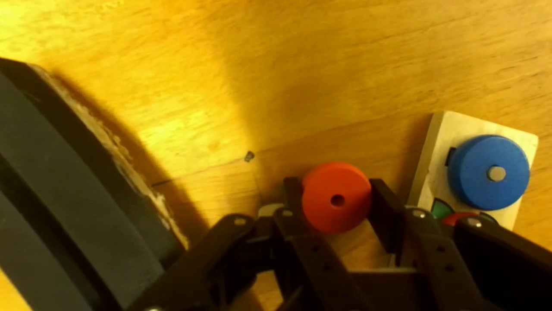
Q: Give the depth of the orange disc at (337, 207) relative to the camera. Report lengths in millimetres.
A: It's about 158 millimetres away.
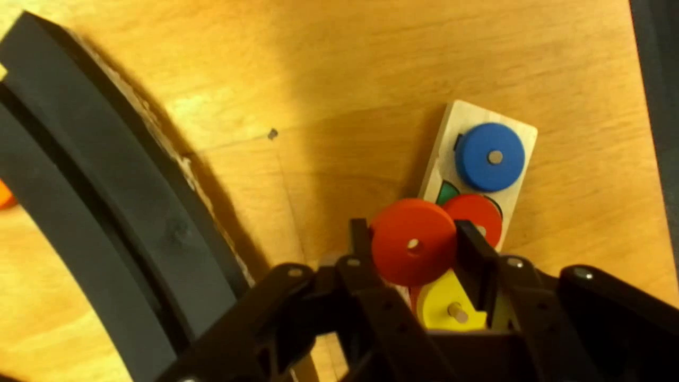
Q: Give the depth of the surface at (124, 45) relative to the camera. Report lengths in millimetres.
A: It's about 206 millimetres away.
